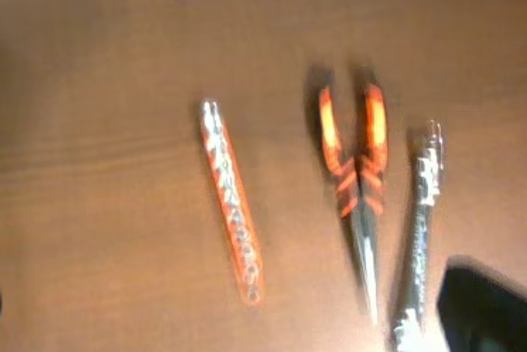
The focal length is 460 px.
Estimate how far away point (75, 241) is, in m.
0.34
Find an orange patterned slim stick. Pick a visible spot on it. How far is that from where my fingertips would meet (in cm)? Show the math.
Where the fingertips would meet: pixel (216, 284), depth: about 9.5 cm
Orange patterned slim stick: pixel (232, 202), depth: about 34.4 cm
Ahead = object depth - fingertip depth = 34.4 - 9.5 = 24.9 cm
Right of the fingertips: about 1.1 cm
Down from the fingertips: about 3.0 cm
Total distance = sqrt(ahead^2 + right^2 + down^2) = sqrt(24.9^2 + 1.1^2 + 3.0^2) = 25.1 cm
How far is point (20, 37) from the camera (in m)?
0.37
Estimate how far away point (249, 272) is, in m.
0.33
